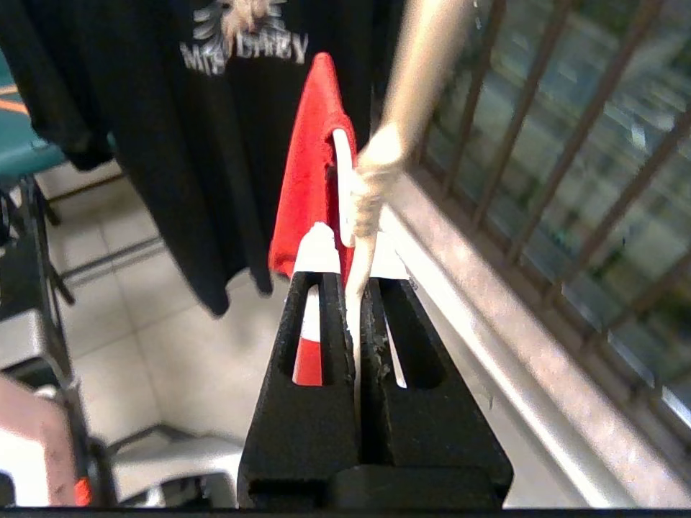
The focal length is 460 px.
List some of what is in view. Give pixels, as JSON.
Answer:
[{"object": "red cloth", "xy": [314, 143]}]

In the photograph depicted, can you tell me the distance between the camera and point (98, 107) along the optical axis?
561mm

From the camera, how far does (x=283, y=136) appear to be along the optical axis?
0.67 metres

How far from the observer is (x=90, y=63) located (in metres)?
0.51

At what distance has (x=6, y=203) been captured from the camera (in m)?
0.52

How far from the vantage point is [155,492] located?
3.128 ft

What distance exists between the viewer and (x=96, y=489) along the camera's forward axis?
42.8 centimetres
